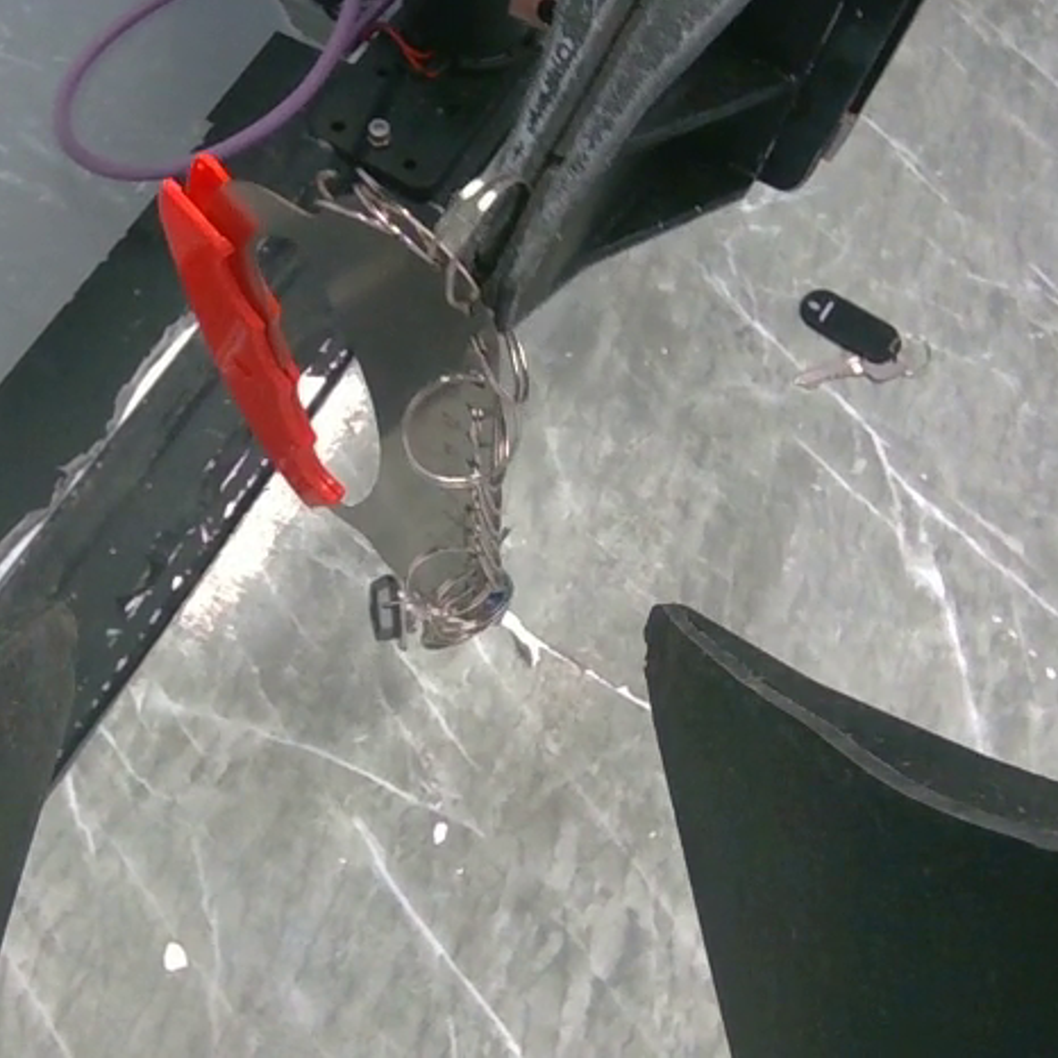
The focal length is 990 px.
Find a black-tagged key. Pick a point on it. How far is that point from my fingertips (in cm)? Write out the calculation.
Where the fingertips would meet: pixel (351, 632), depth ≈ 14.9 cm
Black-tagged key: pixel (836, 318), depth ≈ 45.8 cm
Ahead = object depth - fingertip depth = 45.8 - 14.9 = 30.9 cm
Right of the fingertips ≈ 21.4 cm
Down from the fingertips ≈ -10.7 cm
Straight-line distance = sqrt(ahead^2 + right^2 + down^2) = sqrt(30.9^2 + 21.4^2 + (-10.7)^2) = 39.1 cm
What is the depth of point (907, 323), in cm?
46.2
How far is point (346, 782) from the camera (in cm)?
38.0
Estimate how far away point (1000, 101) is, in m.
0.511
